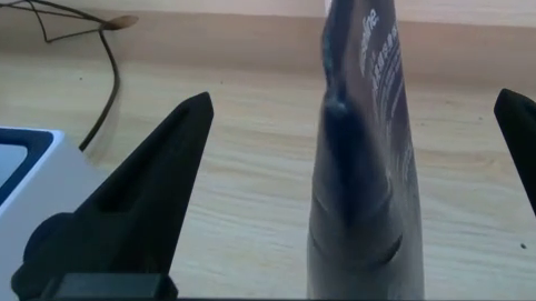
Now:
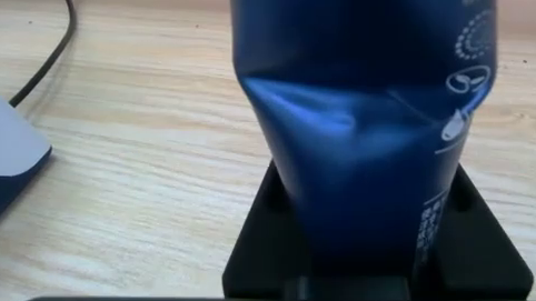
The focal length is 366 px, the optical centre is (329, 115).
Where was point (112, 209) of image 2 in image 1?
hidden
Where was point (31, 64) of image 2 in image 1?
[85, 117]
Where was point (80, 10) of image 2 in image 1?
[122, 68]
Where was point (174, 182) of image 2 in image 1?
[209, 218]
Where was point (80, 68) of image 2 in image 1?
[126, 120]
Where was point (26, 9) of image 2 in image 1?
[76, 67]
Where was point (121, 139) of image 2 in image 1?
hidden
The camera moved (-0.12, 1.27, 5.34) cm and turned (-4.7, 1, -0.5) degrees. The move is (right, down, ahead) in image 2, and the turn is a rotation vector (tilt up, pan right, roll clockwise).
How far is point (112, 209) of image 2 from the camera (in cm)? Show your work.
In image 1: hidden, so can't triangulate
Depth ≈ 19.8 cm
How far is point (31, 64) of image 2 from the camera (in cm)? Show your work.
In image 1: (85, 117)
Lens distortion: small
With the camera's turn undone = (85, 117) rotated by (4.7, -1, 0.5) degrees = (75, 85)
Parallax in x = 75 − 31 = 44 px
Pixels from centre = 75 − 329 = -254 px
Depth = (focal length × move right − pixels from centre × move ahead) / parallax = (366 × (-0.12) − (-254) × 5.34) / 44 = (-43.92 − (-1356.36)) / 44 = 1312.44 / 44 = 29.8 cm
